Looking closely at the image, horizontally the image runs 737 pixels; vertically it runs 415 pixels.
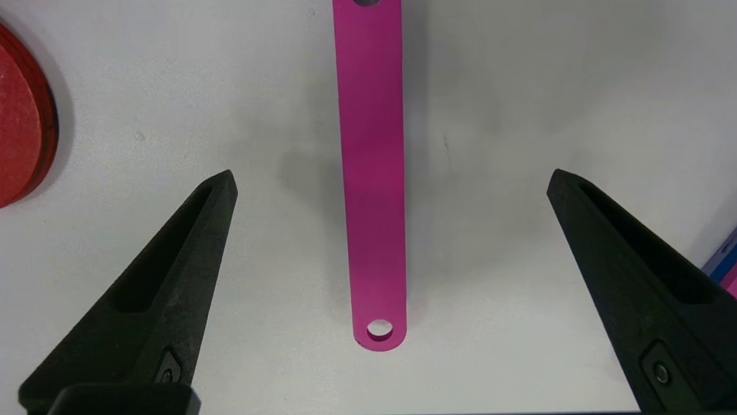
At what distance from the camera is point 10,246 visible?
0.148 meters

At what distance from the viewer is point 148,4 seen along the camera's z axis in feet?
0.406

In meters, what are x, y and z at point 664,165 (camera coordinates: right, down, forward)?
(0.105, -0.015, 0.142)

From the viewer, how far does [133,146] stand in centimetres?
13.7

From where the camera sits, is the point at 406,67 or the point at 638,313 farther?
the point at 406,67

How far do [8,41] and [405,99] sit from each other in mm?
127

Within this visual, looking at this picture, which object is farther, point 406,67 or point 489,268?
point 489,268

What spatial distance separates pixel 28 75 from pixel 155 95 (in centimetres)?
3.8

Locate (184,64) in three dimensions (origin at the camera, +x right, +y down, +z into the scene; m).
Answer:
(-0.060, -0.047, 0.129)

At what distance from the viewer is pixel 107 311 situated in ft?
0.241

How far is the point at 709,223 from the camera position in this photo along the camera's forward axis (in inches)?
5.86

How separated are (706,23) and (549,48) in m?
0.050

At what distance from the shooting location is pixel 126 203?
143 millimetres

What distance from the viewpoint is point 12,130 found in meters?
0.127

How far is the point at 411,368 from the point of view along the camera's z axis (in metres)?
0.167

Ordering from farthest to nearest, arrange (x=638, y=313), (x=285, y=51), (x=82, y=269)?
(x=82, y=269) → (x=285, y=51) → (x=638, y=313)

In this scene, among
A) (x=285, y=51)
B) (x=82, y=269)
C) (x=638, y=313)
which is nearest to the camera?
(x=638, y=313)

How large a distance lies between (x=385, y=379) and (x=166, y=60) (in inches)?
5.74

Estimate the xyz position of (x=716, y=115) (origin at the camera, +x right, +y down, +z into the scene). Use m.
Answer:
(0.120, -0.032, 0.137)

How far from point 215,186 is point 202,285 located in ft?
0.094

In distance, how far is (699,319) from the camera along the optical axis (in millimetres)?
71

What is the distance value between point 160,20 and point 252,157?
0.169 feet
